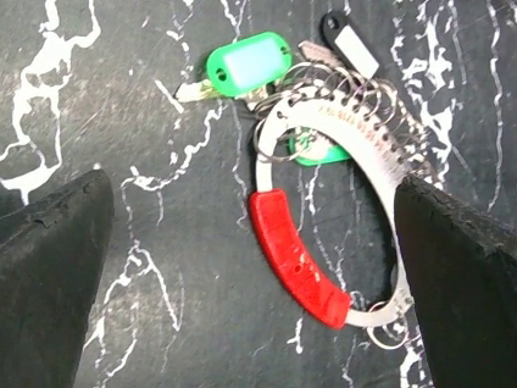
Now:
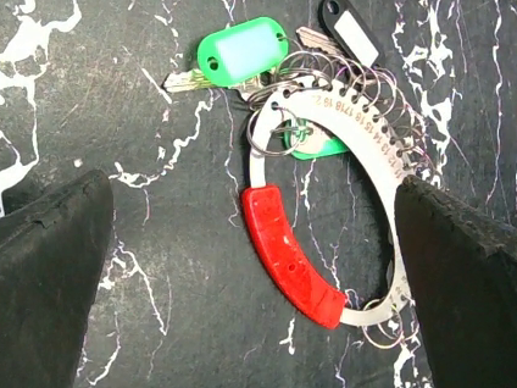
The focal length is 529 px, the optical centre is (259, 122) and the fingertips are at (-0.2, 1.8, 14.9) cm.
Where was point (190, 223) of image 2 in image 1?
[201, 225]
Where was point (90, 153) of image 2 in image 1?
[108, 157]
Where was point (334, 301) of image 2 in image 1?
[340, 303]
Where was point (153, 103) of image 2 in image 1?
[165, 111]
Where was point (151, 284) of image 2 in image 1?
[165, 282]
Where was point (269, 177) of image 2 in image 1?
[275, 182]
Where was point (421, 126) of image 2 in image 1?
[421, 135]
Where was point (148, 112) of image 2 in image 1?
[161, 120]
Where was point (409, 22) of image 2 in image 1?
[407, 36]
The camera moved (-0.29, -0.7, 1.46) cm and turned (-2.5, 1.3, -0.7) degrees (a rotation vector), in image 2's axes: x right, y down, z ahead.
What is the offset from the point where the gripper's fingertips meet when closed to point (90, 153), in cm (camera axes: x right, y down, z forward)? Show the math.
Match in image 1: (108, 157)
Lens distortion: small
Without the rotation = (108, 157) rotated by (2.5, -1.3, 0.7) degrees = (95, 132)
Disparity in y = 132 − 153 = -21 px
Pixels from centre = 132 − 122 = 10 px
Depth = (focal length × move down − pixels from centre × move ahead) ÷ disparity = (529 × (-0.7) − 10 × 1.46) ÷ (-21) = (-370.3 − 14.6) ÷ (-21) = -384.9 ÷ (-21) = 18.3 cm
Right of the camera = (x − centre x) × depth ÷ focal length = (90 − 259) × 18.3 ÷ 529 = -5.8 cm
Down from the camera = (y − centre y) × depth ÷ focal length = (153 − 122) × 18.3 ÷ 529 = 1.1 cm
From the fingertips = (right, down, depth) − fingertips = (-5.8, 1.1, 18.3) − (-0.2, 1.8, 14.9) = (-5.6, -0.7, 3.4) cm
Is that point where the fingertips would close? no
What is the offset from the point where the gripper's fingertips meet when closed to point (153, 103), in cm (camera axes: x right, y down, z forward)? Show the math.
Match in image 1: (165, 111)
Lens distortion: small
Without the rotation = (165, 111) rotated by (2.5, -1.3, 0.7) degrees = (153, 87)
Disparity in y = 87 − 103 = -16 px
Pixels from centre = 87 − 122 = -35 px
Depth = (focal length × move down − pixels from centre × move ahead) ÷ disparity = (529 × (-0.7) − (-35) × 1.46) ÷ (-16) = (-370.3 − (-51.1)) ÷ (-16) = -319.2 ÷ (-16) = 19.9 cm
Right of the camera = (x − centre x) × depth ÷ focal length = (153 − 259) × 19.9 ÷ 529 = -4.0 cm
Down from the camera = (y − centre y) × depth ÷ focal length = (103 − 122) × 19.9 ÷ 529 = -0.7 cm
From the fingertips = (right, down, depth) − fingertips = (-4.0, -0.7, 19.9) − (-0.2, 1.8, 14.9) = (-3.8, -2.5, 5.0) cm
Is that point where the fingertips would close? no
